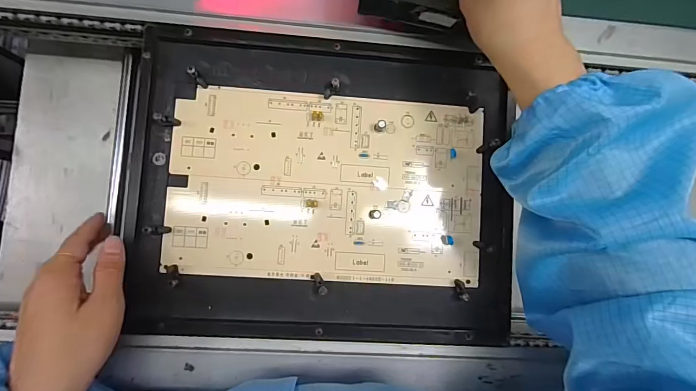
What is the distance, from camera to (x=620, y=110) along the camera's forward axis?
0.210m

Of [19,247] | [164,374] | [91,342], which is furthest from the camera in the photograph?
[19,247]

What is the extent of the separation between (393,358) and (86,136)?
43.1 centimetres

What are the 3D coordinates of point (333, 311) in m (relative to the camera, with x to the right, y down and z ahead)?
(-0.014, 0.107, 0.335)

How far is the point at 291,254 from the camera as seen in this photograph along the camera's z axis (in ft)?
1.105

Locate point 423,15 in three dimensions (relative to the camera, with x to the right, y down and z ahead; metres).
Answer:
(0.064, -0.151, 0.304)

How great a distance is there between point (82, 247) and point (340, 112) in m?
0.248

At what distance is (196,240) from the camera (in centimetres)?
33.2

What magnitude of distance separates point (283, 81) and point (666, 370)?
34.6 cm

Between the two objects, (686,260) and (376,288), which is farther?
(376,288)

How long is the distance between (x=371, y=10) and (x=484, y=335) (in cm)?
30.7

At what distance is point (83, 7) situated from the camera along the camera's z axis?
329 millimetres

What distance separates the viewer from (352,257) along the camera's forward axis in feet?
1.117

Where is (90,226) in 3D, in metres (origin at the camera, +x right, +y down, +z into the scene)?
(-0.225, 0.027, 0.317)

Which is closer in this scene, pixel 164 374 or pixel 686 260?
pixel 686 260

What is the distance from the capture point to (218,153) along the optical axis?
339mm

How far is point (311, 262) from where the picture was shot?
13.28 inches

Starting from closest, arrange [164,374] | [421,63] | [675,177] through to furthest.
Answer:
[675,177] < [164,374] < [421,63]

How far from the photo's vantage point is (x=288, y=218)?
34.0 cm

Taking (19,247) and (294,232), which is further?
(19,247)

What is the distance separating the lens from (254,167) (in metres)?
0.341

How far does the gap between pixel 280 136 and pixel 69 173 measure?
0.916 feet

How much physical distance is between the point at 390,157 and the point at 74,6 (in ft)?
1.046
